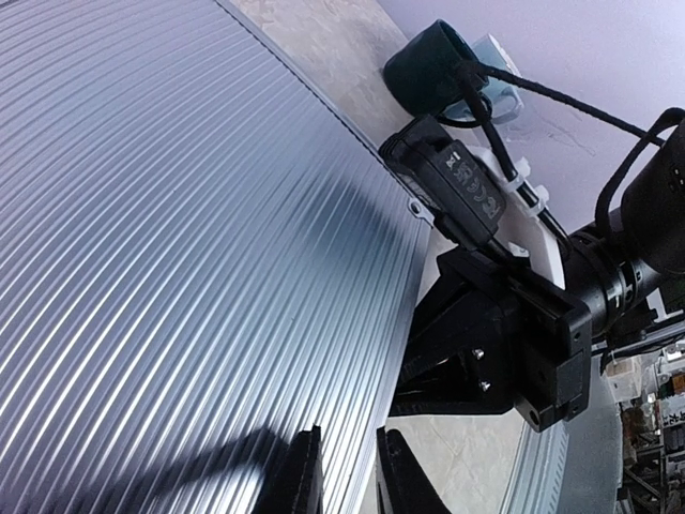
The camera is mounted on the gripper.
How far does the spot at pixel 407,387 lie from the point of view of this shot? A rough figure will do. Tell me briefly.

Close to 18 cm.

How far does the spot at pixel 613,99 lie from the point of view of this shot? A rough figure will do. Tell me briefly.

Close to 45 cm.

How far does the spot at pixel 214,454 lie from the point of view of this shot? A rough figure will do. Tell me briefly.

Close to 8 cm.

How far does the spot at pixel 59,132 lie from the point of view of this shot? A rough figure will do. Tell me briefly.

Close to 8 cm.

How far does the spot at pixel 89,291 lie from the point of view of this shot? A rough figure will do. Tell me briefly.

Close to 7 cm.

